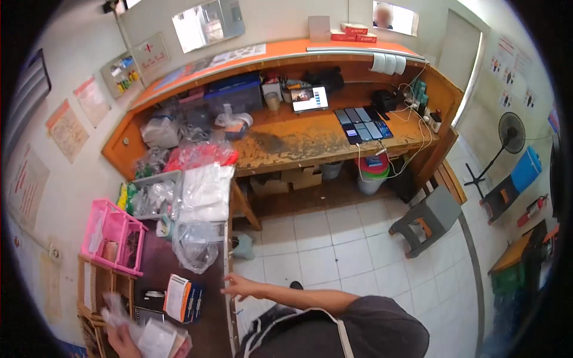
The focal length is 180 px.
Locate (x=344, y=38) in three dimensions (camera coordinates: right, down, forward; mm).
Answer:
(416, -994, 986)

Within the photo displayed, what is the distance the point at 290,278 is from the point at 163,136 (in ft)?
4.87

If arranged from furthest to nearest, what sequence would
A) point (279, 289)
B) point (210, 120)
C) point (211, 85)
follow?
point (210, 120) > point (211, 85) > point (279, 289)

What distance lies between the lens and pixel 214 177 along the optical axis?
90.5cm

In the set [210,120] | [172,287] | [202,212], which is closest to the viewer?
[172,287]

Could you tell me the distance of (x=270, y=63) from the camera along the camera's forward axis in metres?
0.89

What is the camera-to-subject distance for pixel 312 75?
48.99 inches

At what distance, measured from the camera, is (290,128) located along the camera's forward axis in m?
1.13

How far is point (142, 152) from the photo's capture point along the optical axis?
3.426 ft

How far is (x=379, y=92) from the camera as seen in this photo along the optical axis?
117.3cm

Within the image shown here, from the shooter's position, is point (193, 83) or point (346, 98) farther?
point (346, 98)

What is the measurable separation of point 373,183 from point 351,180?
0.27 m

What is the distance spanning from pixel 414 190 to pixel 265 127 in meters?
1.45

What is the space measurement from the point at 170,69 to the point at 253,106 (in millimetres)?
849

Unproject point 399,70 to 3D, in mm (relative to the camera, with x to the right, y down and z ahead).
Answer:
(751, -703, 884)

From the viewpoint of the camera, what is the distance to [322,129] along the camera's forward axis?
3.590ft

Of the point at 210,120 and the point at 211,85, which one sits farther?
the point at 210,120

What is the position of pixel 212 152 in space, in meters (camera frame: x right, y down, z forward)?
(-0.435, -0.144, 1.021)

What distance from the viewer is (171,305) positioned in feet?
1.51

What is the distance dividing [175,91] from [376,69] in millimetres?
1245

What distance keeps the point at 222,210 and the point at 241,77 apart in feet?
2.93

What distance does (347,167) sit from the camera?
63.76 inches

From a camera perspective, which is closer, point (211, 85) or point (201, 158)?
point (201, 158)
